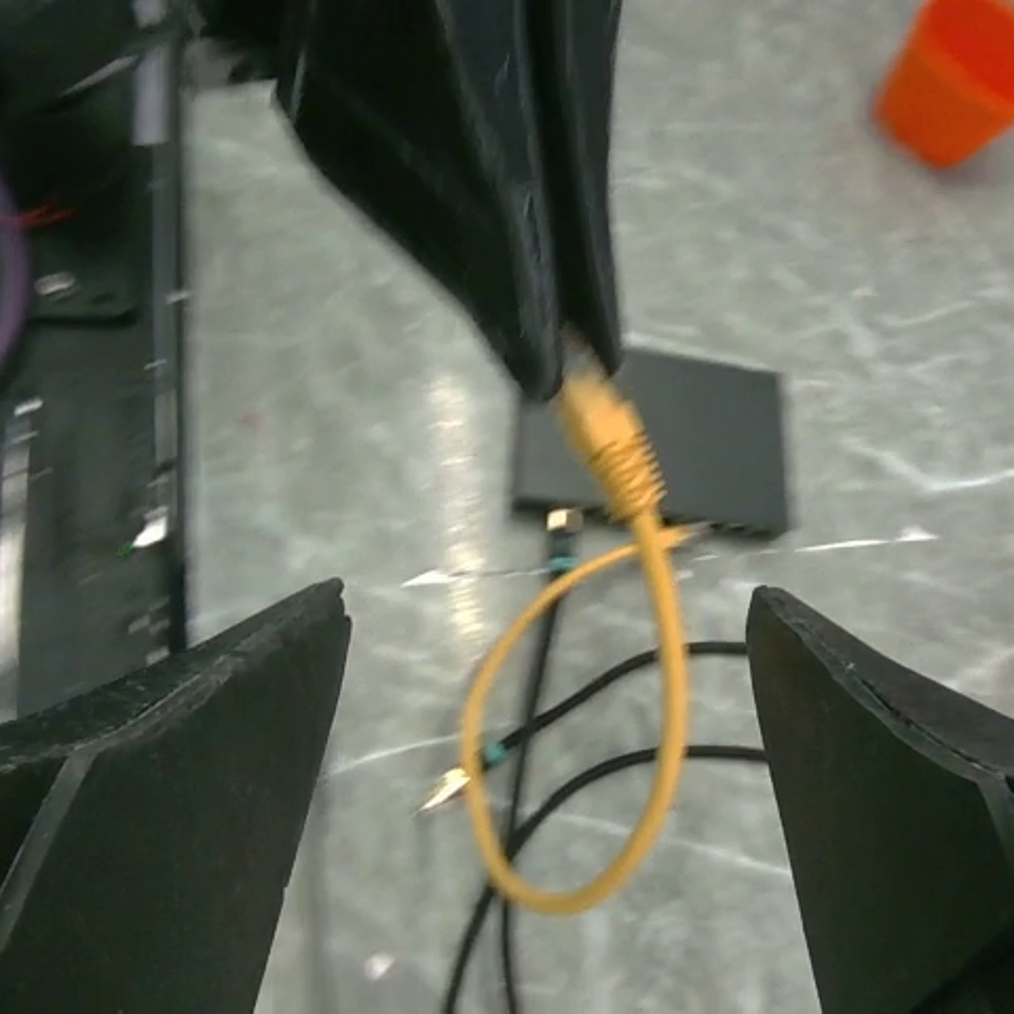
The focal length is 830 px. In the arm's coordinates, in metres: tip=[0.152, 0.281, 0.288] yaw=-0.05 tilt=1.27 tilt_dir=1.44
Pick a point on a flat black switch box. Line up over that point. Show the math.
Flat black switch box: pixel (696, 440)
Where the gripper would land: (417, 751)
Error right in the picture ≈ 0.140 m
Error up in the picture ≈ 0.171 m
Picture right, in the arm's axes = (cos(yaw), sin(yaw)) = (cos(-0.05), sin(-0.05)) = (0.999, -0.050)
Picture up, in the arm's axes = (-sin(yaw), cos(yaw)) = (0.050, 0.999)
Move = error right × picture right + error up × picture up = 0.140 × (0.999, -0.050) + 0.171 × (0.050, 0.999) = (0.148, 0.164) m
Goal = tip + move = (0.152, 0.281) + (0.148, 0.164) = (0.300, 0.445) m
Length of the move = √(0.148² + 0.164²) = 0.221 m
Already lined up (within 0.02 m)? 0.221 ≥ 0.02, so no
